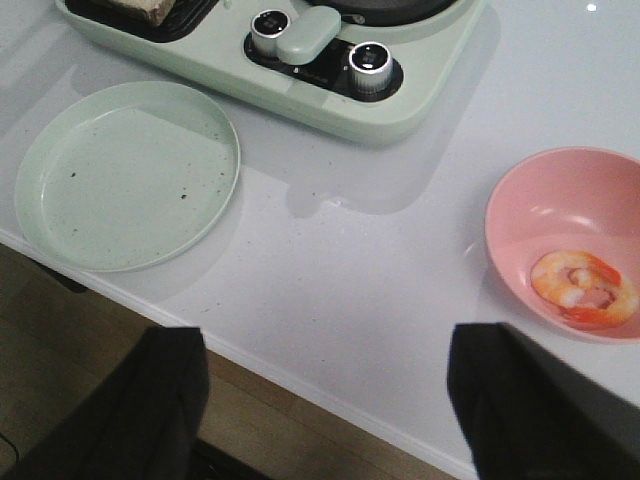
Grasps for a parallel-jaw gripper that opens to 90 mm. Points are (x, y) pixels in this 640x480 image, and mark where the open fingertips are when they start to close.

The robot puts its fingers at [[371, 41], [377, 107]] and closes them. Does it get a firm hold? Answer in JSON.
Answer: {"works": true}

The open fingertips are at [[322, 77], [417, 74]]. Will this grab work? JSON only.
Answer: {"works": true}

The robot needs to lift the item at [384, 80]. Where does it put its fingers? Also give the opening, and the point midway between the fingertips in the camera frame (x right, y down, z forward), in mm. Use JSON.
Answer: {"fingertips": [[333, 73], [405, 73]], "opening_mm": 54, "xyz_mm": [40, -117, 374]}

